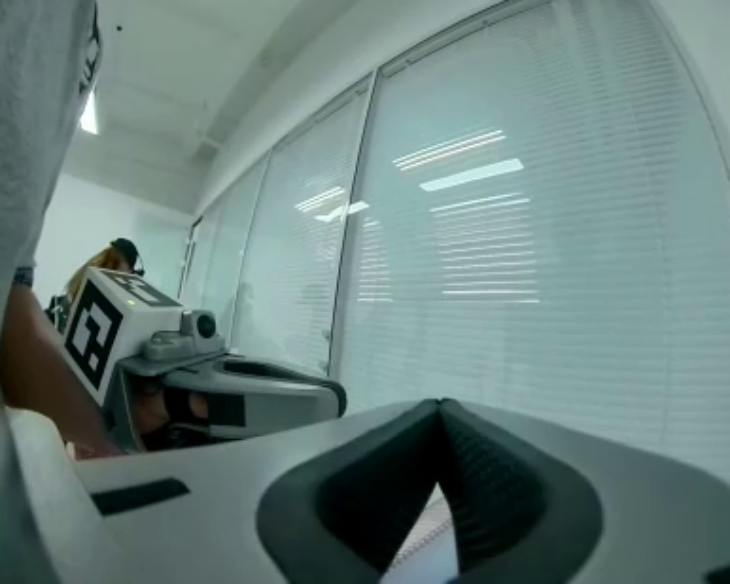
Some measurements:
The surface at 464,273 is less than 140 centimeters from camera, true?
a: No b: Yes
b

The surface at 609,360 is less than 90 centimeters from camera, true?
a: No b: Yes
b

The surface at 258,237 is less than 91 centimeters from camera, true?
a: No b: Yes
a

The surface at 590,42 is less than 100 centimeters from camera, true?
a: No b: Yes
b

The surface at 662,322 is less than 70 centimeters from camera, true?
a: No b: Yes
b

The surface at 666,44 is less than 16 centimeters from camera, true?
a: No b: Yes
a

